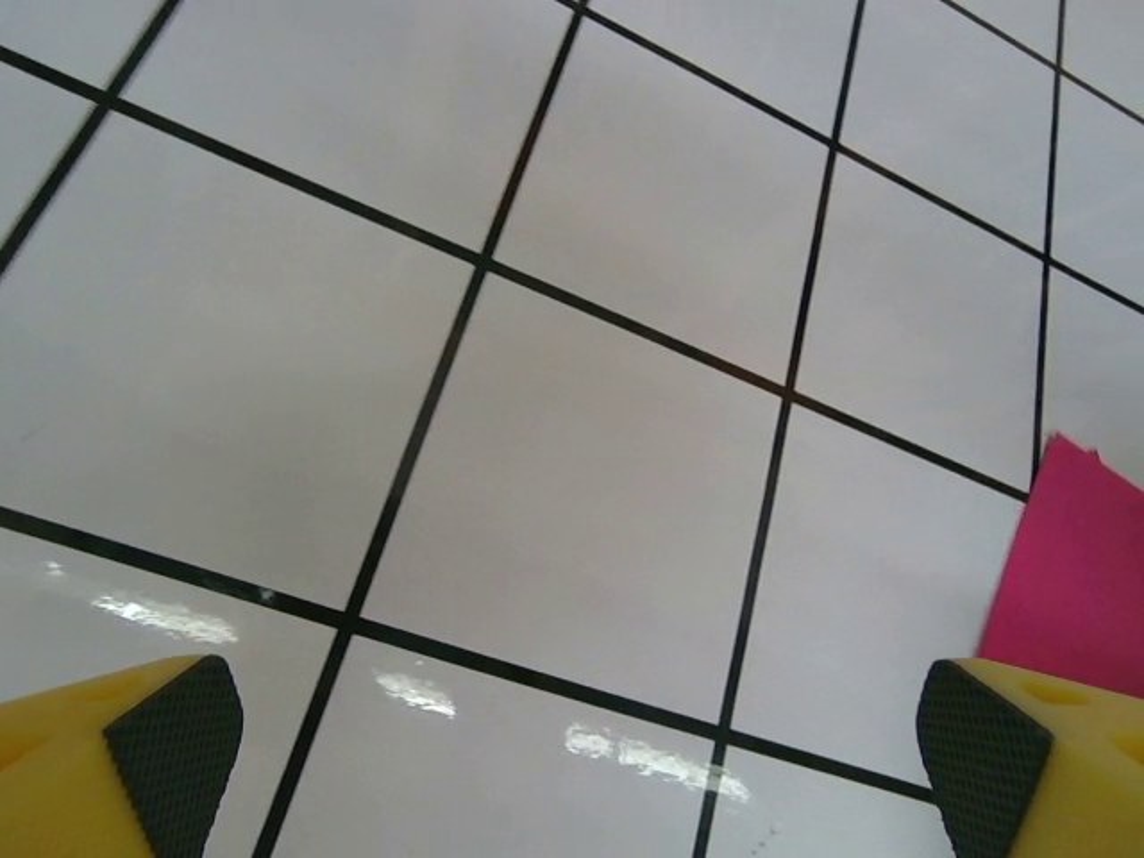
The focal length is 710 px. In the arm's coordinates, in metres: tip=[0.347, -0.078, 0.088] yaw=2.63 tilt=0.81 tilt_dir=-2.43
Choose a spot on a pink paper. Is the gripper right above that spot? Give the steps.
Pink paper: at (1066, 615)
Going straight down, the gripper lands at: (461, 668)
Offset right in the image ≈ 0.199 m
Offset up in the image ≈ 0.014 m
Image right, in the arm's axes = (cos(yaw), sin(yaw)) = (cos(2.63), sin(2.63)) = (-0.872, 0.490)
Image up, in the arm's axes = (-sin(yaw), cos(yaw)) = (-0.490, -0.872)
Move = offset right * image right + offset up * image up = 0.199 * (-0.872, 0.490) + 0.014 * (-0.490, -0.872) = (-0.180, 0.085) m
Goal = tip + move = (0.347, -0.078) + (-0.180, 0.085) = (0.167, 0.007) m
Distance to move = sqrt((-0.180)^2 + 0.085^2) = 0.199 m
Lined up (within 0.02 m)? 0.199 >= 0.02, so no
